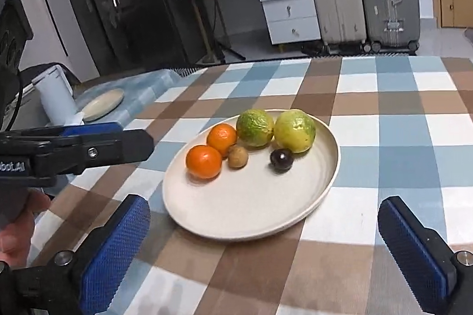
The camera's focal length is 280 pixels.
Estimate the width of the green fruit at column 295, row 131: is it below 0.07 metres?
[A] No [B] Yes
-> [B]
Given the green fruit at column 295, row 131, is the cream plate at column 250, row 202 down or up from it in the picture?
[A] up [B] down
-> [B]
